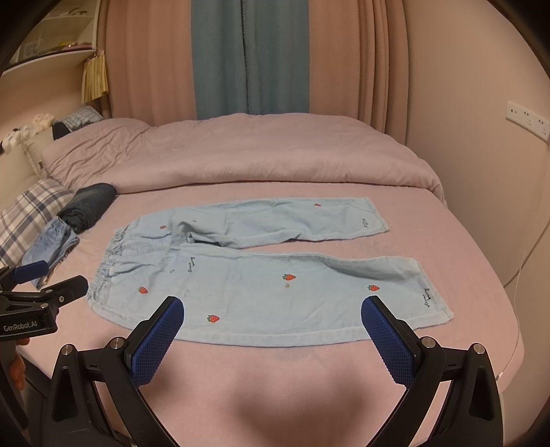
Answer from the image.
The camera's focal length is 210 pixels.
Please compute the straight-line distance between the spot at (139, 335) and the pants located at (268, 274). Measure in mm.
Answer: 299 mm
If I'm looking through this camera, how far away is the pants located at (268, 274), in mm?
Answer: 362 mm
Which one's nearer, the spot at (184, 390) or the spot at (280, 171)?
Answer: the spot at (184, 390)
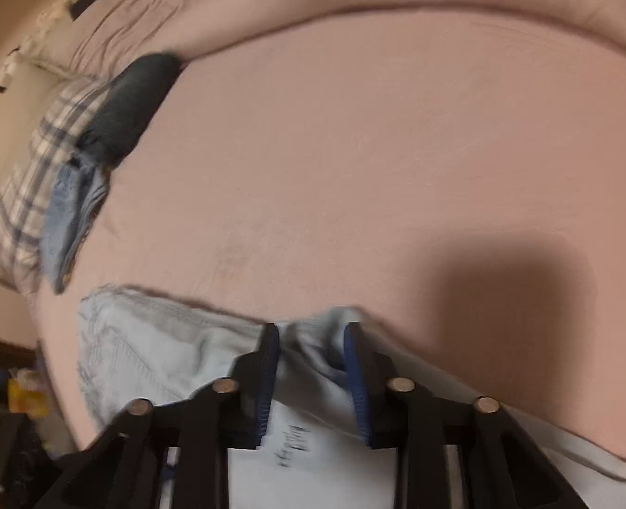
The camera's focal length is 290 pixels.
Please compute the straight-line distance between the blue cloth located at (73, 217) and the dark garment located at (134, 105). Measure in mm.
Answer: 204 mm
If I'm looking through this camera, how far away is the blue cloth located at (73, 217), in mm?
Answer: 346 mm
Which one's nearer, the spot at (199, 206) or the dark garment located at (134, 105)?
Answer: the spot at (199, 206)
